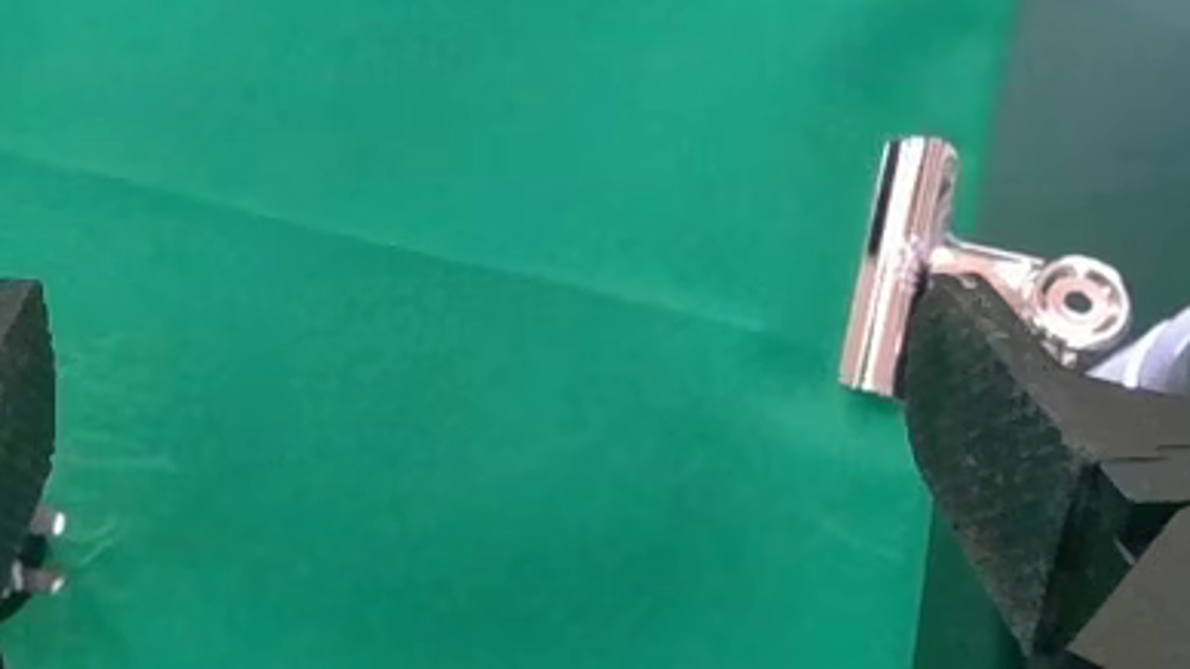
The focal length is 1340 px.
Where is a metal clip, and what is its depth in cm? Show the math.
Location: (1071, 299)
Edge pixels: (864, 257), (1128, 310)
Apparent size = √((1128 - 864)² + (310 - 257)²) = 269 px
True size ≈ 7.1 cm
Depth = focal length · true size / apparent size = 1340 · 7.1 / 269 = 35.4 cm
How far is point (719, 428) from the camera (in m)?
0.358
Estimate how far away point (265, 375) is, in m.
0.365
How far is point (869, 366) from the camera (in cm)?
35.7
